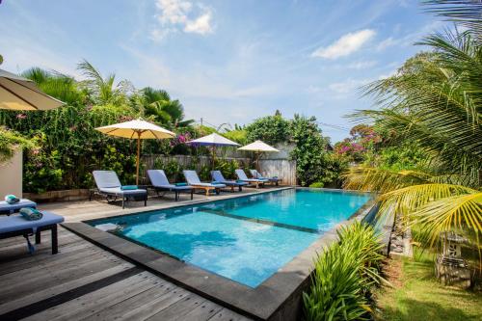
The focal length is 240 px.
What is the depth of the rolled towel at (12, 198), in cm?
409.8
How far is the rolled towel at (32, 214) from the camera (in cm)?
319.3
